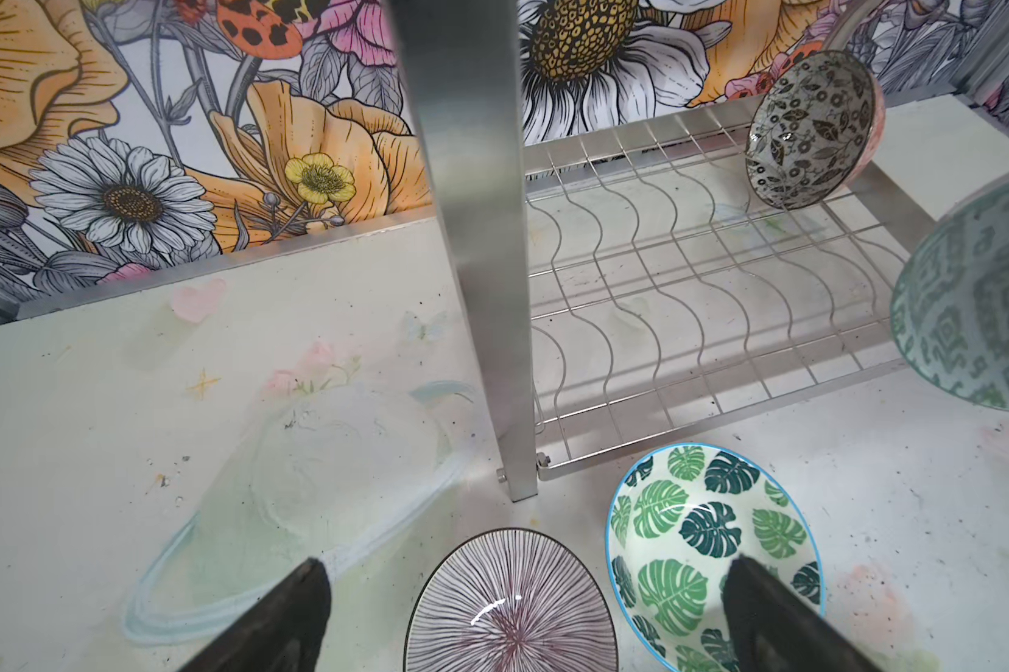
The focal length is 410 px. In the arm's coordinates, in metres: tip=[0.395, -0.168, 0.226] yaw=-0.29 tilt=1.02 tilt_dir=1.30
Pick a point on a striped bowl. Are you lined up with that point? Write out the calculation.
Striped bowl: pixel (509, 632)
Where the gripper would land if lowered vertically: (537, 611)
Offset right in the image: about -0.018 m
Offset up in the image: about -0.011 m
Image right, in the arm's axes = (cos(yaw), sin(yaw)) = (cos(-0.29), sin(-0.29)) = (0.958, -0.286)
Image up, in the arm's axes = (-sin(yaw), cos(yaw)) = (0.286, 0.958)
Move = offset right * image right + offset up * image up = -0.018 * (0.958, -0.286) + (-0.011) * (0.286, 0.958) = (-0.020, -0.005) m
Target = tip + move = (0.395, -0.168) + (-0.020, -0.005) = (0.375, -0.173) m
Distance to move = sqrt((-0.020)^2 + (-0.005)^2) = 0.021 m
Lined up (within 0.02 m)? 0.021 >= 0.02, so no
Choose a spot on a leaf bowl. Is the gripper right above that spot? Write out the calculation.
Leaf bowl: pixel (712, 570)
Where the gripper would land if lowered vertically: (537, 611)
Offset right in the image: about 0.118 m
Offset up in the image: about 0.021 m
Image right, in the arm's axes = (cos(yaw), sin(yaw)) = (cos(-0.29), sin(-0.29)) = (0.958, -0.286)
Image up, in the arm's axes = (-sin(yaw), cos(yaw)) = (0.286, 0.958)
Move = offset right * image right + offset up * image up = 0.118 * (0.958, -0.286) + 0.021 * (0.286, 0.958) = (0.119, -0.014) m
Target = tip + move = (0.395, -0.168) + (0.119, -0.014) = (0.514, -0.182) m
Distance to move = sqrt(0.119^2 + (-0.014)^2) = 0.120 m
Lined up (within 0.02 m)? 0.120 >= 0.02, so no
